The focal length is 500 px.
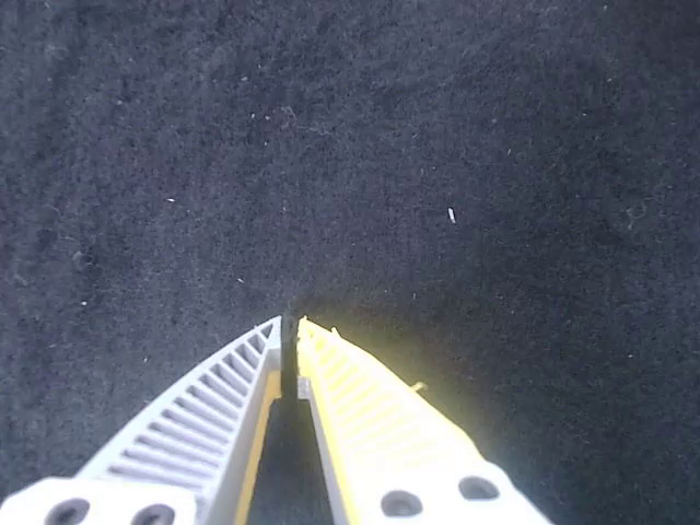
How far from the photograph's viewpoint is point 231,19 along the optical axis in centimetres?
14.3

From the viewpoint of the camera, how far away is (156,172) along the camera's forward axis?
0.140 m

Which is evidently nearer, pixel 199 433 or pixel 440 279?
pixel 199 433

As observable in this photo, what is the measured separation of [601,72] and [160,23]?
12.7cm

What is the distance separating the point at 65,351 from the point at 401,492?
10.6 cm

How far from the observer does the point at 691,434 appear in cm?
13.6

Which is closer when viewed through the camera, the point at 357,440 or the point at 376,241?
the point at 357,440

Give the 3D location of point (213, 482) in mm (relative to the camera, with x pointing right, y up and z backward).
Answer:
(-19, -34, -76)

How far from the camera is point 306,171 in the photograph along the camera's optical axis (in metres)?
0.140

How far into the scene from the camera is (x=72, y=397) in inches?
5.36

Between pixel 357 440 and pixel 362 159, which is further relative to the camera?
pixel 362 159

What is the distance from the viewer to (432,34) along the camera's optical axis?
0.143 m

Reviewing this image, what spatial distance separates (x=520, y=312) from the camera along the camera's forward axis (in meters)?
0.138

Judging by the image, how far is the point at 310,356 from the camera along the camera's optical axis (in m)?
0.112

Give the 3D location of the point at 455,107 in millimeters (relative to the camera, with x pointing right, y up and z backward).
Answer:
(33, 42, -142)

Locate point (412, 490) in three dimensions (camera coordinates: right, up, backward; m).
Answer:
(0.011, -0.034, -0.073)

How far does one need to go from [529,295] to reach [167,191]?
4.14 inches

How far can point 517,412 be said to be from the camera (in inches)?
5.37

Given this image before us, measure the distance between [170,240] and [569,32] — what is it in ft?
0.421

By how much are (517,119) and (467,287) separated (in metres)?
0.050

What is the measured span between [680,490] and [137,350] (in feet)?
0.504
